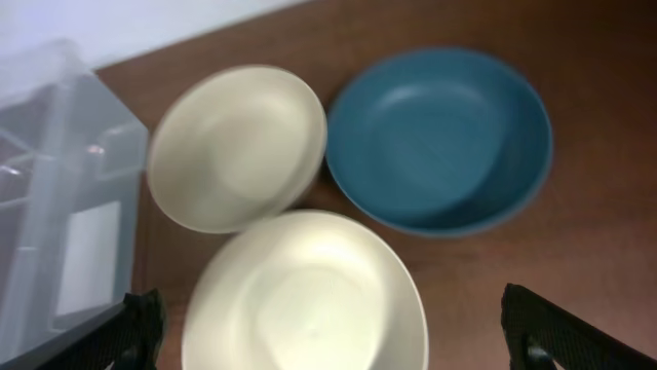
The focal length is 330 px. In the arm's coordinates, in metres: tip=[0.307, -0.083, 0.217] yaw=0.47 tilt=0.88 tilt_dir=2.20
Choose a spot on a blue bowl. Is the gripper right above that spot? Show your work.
Blue bowl: at (438, 147)
Spot straight below the gripper: (375, 328)
Offset right in the image ≈ 0.076 m
Offset up in the image ≈ 0.173 m
Image right, in the arm's axes = (cos(yaw), sin(yaw)) = (cos(0.47), sin(0.47)) = (0.892, 0.453)
Image up, in the arm's axes = (-sin(yaw), cos(yaw)) = (-0.453, 0.892)
Move = offset right * image right + offset up * image up = 0.076 * (0.892, 0.453) + 0.173 * (-0.453, 0.892) = (-0.011, 0.189) m
Target = tip + move = (0.307, -0.083) + (-0.011, 0.189) = (0.296, 0.106) m
Distance to move = sqrt((-0.011)^2 + 0.189^2) = 0.189 m
Lined up (within 0.02 m)? 0.189 >= 0.02, so no
